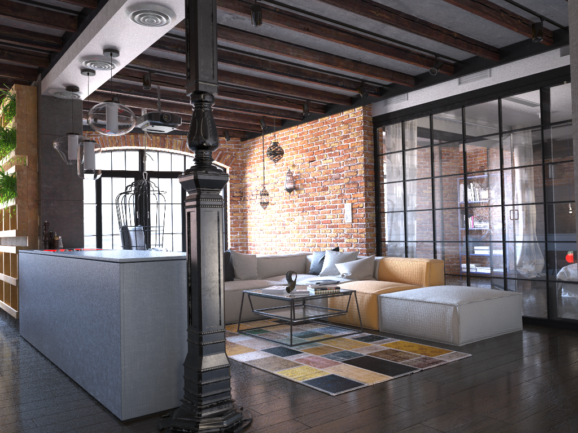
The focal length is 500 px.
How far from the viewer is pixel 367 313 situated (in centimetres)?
482

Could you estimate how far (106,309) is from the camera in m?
2.74

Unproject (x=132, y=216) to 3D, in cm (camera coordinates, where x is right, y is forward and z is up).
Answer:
(-1384, 4439, 31)

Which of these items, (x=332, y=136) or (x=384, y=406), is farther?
(x=332, y=136)

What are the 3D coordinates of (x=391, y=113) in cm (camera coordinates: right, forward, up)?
(129, 632, 135)

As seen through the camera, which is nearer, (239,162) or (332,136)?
(332,136)

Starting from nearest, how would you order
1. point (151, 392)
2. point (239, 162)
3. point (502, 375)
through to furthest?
1. point (151, 392)
2. point (502, 375)
3. point (239, 162)

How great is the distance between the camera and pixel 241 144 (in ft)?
28.9

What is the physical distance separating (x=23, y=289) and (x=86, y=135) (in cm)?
390

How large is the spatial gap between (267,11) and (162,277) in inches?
90.9

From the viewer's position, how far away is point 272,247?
8092mm

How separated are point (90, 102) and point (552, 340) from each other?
5938mm

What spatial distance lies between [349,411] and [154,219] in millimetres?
44046

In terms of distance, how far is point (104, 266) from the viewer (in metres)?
2.78

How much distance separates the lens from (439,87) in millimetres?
5741

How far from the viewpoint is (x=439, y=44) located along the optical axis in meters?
4.79

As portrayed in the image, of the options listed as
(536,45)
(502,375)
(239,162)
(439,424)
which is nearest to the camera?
(439,424)

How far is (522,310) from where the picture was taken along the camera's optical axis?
16.4ft

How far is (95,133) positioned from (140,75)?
3039 mm

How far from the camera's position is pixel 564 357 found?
12.0ft

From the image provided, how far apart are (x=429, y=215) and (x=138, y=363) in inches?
164

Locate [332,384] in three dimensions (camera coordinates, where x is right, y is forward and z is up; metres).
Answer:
(0.27, 3.11, -1.02)
